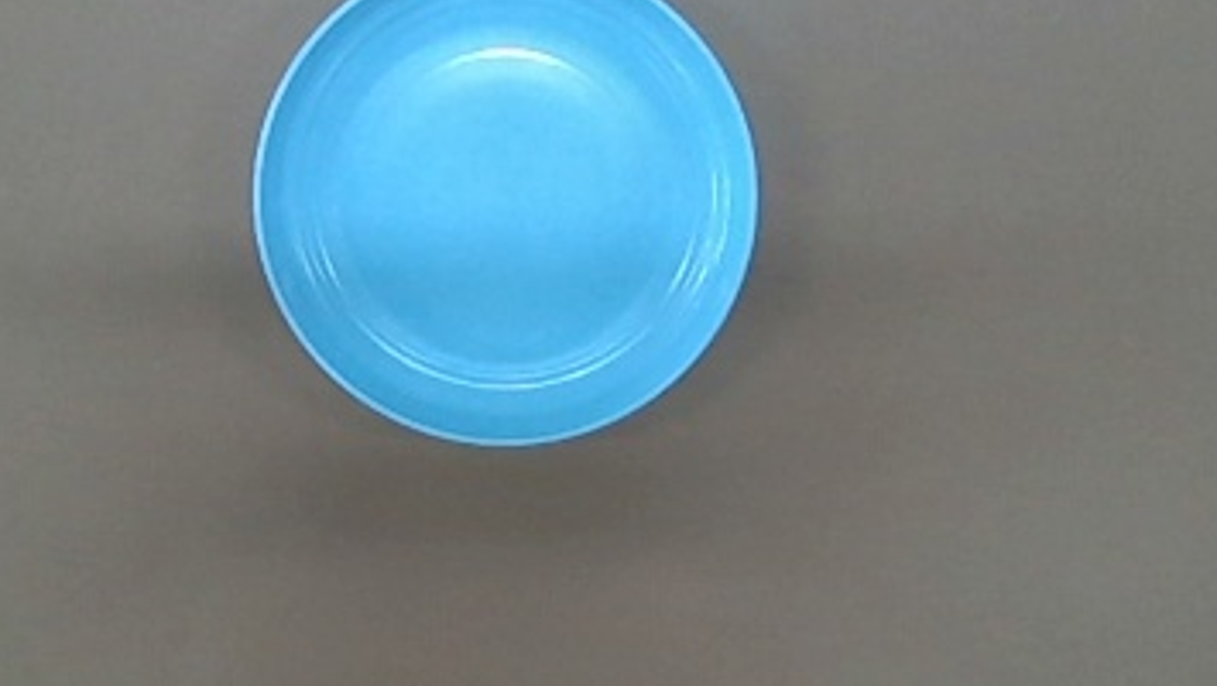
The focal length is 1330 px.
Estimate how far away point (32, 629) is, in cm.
59.3
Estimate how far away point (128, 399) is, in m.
0.567
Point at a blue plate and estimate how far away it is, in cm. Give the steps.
Location: (505, 152)
Edges: (255, 197), (755, 197)
Span in the image = 755 - 255 = 500 px
Real span ≈ 19.5 cm
Depth = focal length · real span / span in the image = 1330 · 19.5 / 500 = 51.9 cm
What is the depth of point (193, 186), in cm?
54.5
